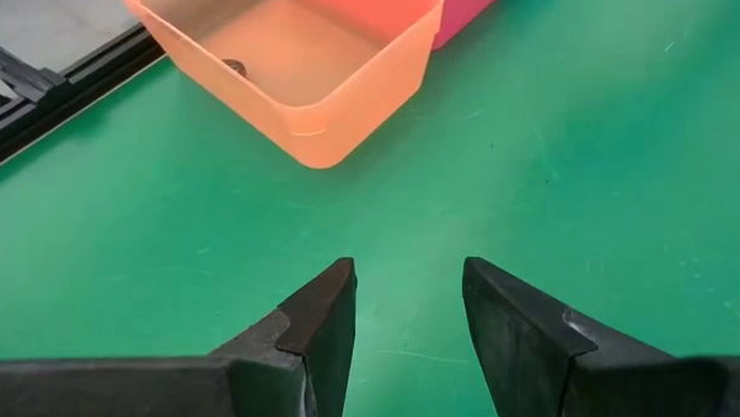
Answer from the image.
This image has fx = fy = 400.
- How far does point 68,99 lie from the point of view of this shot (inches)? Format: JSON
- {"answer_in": 11.9}
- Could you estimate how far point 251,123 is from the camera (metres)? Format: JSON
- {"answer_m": 0.288}
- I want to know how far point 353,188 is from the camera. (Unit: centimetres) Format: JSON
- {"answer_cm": 26.1}
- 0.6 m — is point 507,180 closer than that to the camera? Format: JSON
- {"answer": true}
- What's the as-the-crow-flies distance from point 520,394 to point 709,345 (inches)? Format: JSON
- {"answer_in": 7.9}
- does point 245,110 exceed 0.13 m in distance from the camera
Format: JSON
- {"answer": true}
